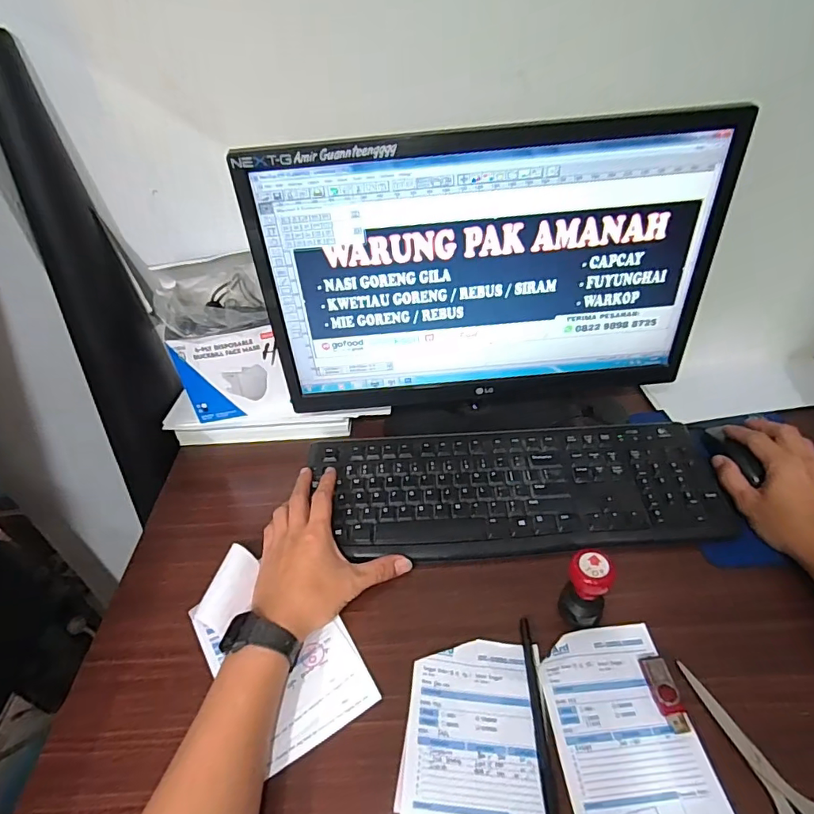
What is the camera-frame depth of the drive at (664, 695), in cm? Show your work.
Edges: (650, 656), (681, 733)
Actual size across the line of sight ≈ 6.5 cm
Apparent size = √((681 - 650)² + (733 - 656)²) = 83 px
Focal length ≈ 480 px
Depth = focal length × actual size / apparent size = 480 × 6.5 / 83 = 37.6 cm
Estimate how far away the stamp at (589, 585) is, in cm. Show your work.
Edges: (598, 550), (572, 629)
Actual size across the line of sight ≈ 7.0 cm
Apparent size = √((598 - 572)² + (629 - 550)²) = 83 px
Depth = focal length × actual size / apparent size = 480 × 7.0 / 83 = 40.5 cm
